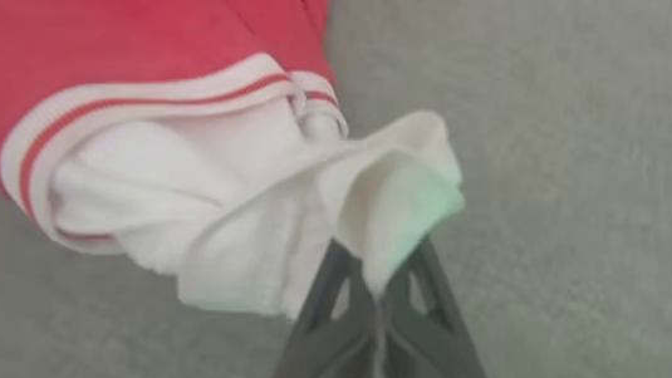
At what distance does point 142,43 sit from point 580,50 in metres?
0.166

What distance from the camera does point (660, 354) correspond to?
182 millimetres

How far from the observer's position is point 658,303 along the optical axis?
19.0cm

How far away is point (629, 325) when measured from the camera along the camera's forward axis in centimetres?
18.6

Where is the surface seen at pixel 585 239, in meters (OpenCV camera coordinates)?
(0.080, 0.016, 0.197)

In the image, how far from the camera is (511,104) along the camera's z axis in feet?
0.719

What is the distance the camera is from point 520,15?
9.56 inches

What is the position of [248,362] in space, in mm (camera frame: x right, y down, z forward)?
(-23, 46, 173)

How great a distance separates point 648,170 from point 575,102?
3.5 centimetres

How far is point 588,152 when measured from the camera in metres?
0.213

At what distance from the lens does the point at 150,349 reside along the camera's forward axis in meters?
0.173

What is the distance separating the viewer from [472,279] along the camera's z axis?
187mm

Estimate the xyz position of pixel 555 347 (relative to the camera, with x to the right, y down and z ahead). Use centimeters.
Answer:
(6.3, 4.6, 18.1)

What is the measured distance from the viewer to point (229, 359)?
0.173m

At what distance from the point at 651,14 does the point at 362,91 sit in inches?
5.45

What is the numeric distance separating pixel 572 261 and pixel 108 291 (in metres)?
0.138

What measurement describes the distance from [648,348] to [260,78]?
0.449ft

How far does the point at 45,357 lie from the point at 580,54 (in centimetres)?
20.9
